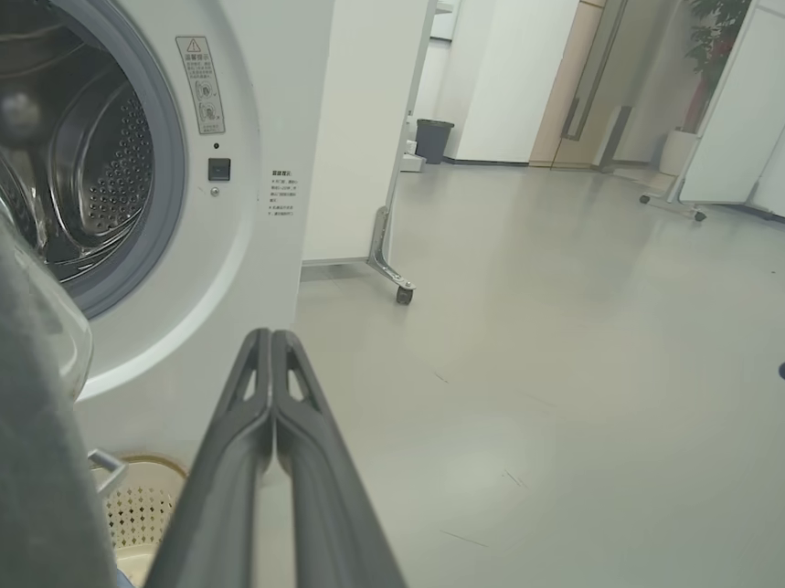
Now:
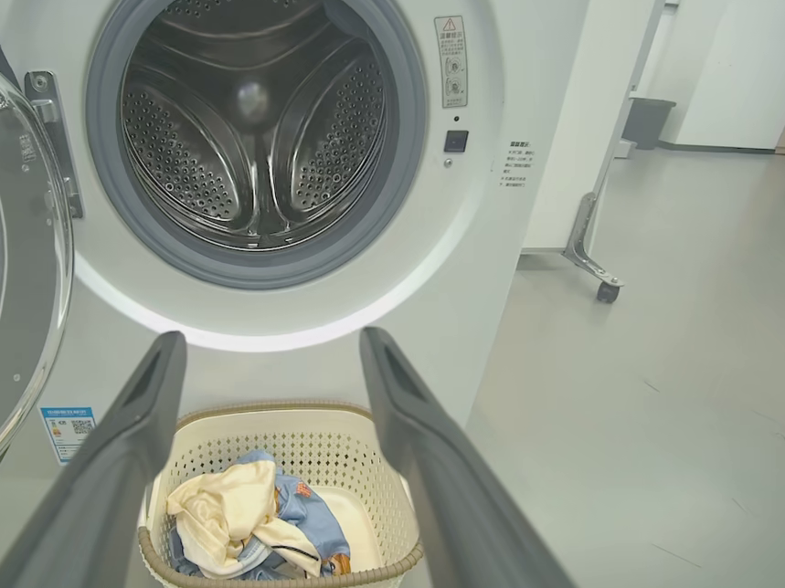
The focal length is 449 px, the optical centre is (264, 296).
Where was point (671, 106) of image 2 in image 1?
[450, 126]
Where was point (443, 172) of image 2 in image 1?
[211, 200]
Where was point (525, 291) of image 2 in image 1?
[336, 299]
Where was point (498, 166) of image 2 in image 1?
[264, 195]
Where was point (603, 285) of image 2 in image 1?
[400, 289]
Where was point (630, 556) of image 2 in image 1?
[427, 549]
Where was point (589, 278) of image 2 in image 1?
[389, 284]
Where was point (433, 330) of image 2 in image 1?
[225, 362]
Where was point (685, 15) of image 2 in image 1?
[458, 48]
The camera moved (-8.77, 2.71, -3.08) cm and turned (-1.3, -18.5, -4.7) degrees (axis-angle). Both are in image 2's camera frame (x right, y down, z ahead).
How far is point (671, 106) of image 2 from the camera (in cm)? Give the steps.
Same point in image 1: (450, 126)
Lens distortion: too large to triangulate
Depth ≈ 253.6 cm
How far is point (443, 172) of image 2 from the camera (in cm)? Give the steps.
Same point in image 1: (211, 200)
Lens distortion: small
Without the rotation = (211, 200) rotated by (1.3, 18.5, 4.7) degrees = (366, 189)
Disparity in x = 366 - 443 = -77 px
Pixels from centre = 366 - 264 = 102 px
Depth = (focal length · move right - pixels from centre · move ahead) / disparity = (449 · (-8.77) - 102 · (-3.08)) / (-77) = (-3937.73 - (-314.16)) / (-77) = -3623.57 / (-77) = 47.1 cm
